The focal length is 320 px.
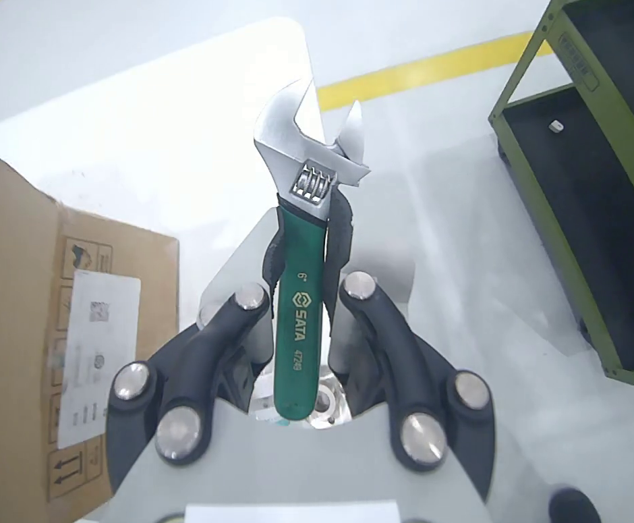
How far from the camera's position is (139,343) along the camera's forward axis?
326 millimetres

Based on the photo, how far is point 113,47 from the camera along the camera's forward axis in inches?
50.13

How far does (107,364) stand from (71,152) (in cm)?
35.2

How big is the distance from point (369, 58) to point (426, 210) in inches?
22.43

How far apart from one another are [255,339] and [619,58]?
71.3cm

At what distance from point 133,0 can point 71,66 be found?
42.3 centimetres

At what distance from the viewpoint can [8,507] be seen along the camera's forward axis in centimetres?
18.8

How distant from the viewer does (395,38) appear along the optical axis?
1008 millimetres

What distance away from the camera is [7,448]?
0.638 ft

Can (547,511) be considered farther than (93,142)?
Yes

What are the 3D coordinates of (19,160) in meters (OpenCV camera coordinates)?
(-0.480, -0.157, 0.472)

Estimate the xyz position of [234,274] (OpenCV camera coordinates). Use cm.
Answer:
(-2.5, 0.4, 9.8)

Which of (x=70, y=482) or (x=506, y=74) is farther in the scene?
(x=506, y=74)

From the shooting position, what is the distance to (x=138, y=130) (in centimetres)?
42.5

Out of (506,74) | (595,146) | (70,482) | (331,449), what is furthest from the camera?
(506,74)

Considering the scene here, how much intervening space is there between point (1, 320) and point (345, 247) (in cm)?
23.2

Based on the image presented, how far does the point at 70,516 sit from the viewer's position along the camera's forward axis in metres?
0.237

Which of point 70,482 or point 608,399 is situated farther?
point 608,399

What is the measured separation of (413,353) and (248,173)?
0.345 metres

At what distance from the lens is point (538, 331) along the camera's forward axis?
830 mm

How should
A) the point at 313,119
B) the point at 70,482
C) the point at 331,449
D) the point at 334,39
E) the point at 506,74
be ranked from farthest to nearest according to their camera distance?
the point at 334,39 → the point at 506,74 → the point at 313,119 → the point at 70,482 → the point at 331,449

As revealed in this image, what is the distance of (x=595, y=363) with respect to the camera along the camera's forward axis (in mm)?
793

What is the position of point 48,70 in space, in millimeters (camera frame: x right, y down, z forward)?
(-1289, -893, 1343)
